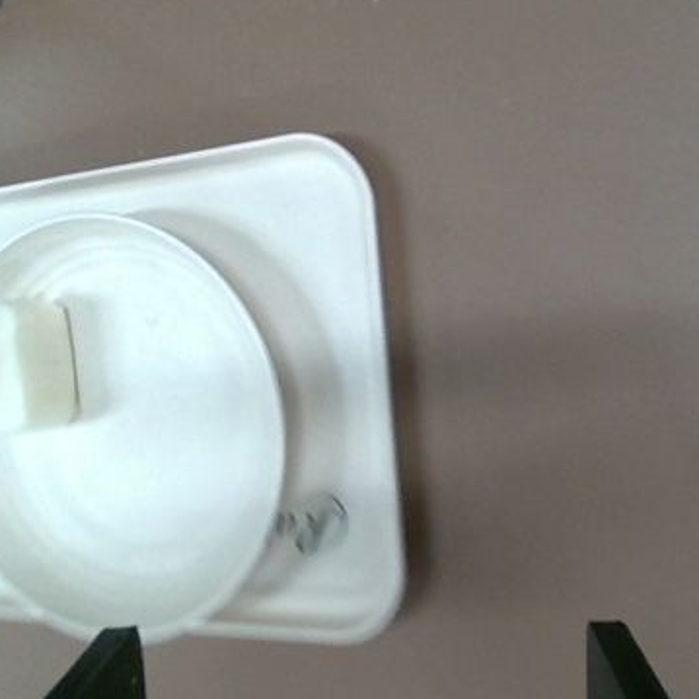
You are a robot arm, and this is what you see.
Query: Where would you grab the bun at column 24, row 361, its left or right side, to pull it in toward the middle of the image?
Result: Right
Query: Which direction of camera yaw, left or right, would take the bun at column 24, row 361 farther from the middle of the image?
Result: Right
